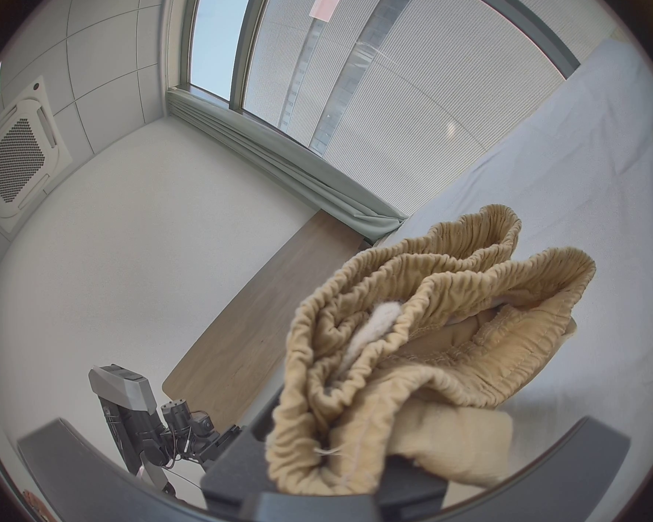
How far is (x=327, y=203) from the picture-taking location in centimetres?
126.1

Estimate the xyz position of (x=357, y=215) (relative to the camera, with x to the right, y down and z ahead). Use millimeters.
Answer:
(199, -290, 1213)

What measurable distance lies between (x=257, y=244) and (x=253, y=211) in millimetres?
265

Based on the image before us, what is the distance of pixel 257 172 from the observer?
139.0 cm

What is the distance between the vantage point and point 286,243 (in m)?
1.176

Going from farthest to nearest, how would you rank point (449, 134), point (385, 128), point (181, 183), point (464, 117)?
point (181, 183) > point (385, 128) > point (449, 134) > point (464, 117)

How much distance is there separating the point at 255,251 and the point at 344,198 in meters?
0.648

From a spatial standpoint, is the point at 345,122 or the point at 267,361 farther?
the point at 345,122

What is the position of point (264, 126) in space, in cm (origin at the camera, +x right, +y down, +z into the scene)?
(-43.6, -97.3, 118.0)

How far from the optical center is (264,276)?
1034 mm

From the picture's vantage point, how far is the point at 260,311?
938 millimetres

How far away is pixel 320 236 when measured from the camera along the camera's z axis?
4.194ft

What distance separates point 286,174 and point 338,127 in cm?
47.3

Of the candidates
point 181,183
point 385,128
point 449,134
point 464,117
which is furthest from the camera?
point 181,183

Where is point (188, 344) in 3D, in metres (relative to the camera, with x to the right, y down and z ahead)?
(-0.675, 0.401, 0.755)

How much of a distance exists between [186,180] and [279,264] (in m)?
0.965

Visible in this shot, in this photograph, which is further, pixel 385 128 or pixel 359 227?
pixel 359 227

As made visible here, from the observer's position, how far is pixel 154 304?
2.522 feet

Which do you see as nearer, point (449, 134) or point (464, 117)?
point (464, 117)

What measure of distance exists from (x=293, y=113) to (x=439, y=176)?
1.016m

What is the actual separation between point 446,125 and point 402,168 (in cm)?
34.7

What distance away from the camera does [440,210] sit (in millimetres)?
741

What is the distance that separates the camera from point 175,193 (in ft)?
3.516
